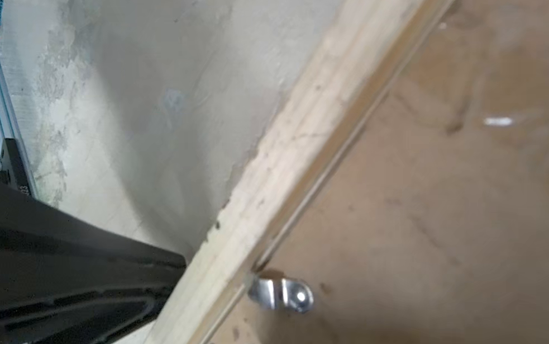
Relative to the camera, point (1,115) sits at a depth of 16 in.
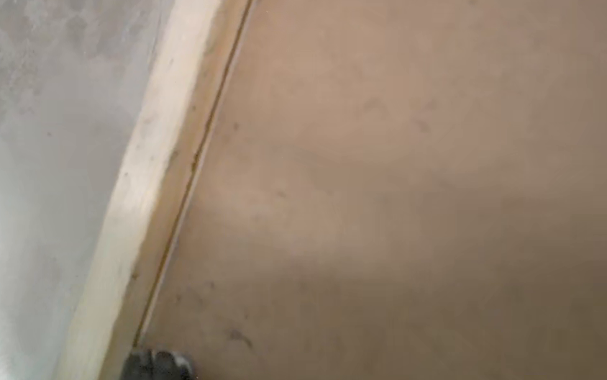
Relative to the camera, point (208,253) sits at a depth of 4 in.
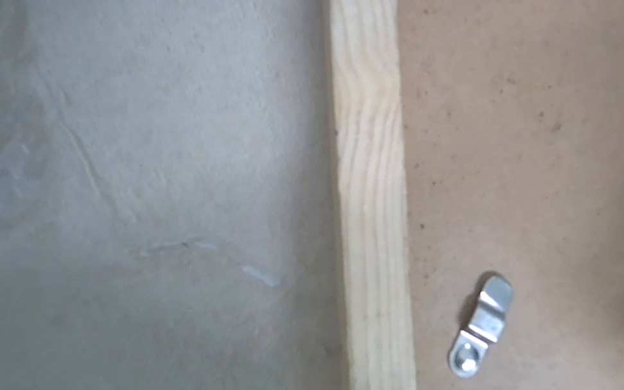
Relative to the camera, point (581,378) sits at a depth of 4 in.
